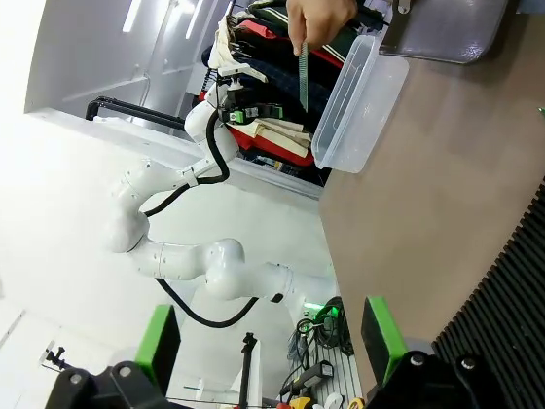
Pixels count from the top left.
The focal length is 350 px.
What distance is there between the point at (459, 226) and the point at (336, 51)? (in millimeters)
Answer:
1517
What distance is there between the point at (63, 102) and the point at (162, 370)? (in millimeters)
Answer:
2826
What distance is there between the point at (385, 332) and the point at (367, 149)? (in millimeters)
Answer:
712
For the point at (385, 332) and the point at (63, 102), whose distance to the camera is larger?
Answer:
point at (63, 102)
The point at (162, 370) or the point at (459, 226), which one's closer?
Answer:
point at (162, 370)
